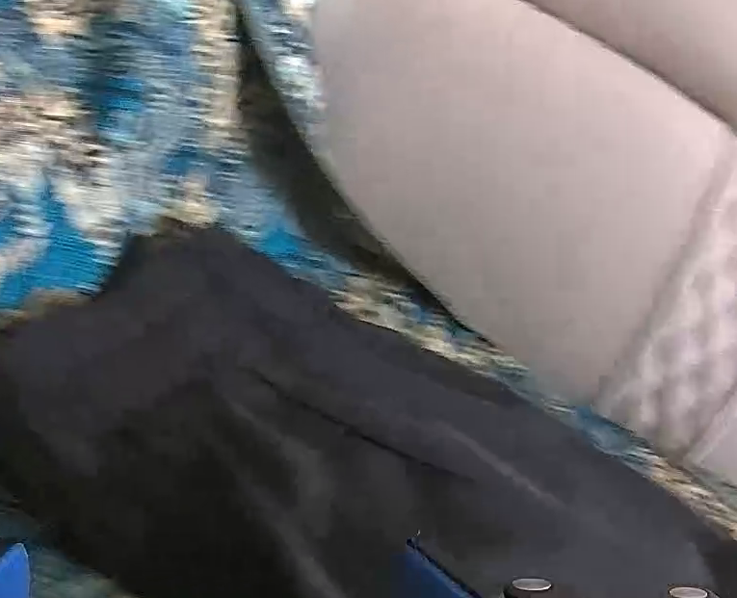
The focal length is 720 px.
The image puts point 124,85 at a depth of 27 centimetres.
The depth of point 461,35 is 47 centimetres.
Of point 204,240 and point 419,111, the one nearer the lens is point 204,240.
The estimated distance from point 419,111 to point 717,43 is 24 centimetres.
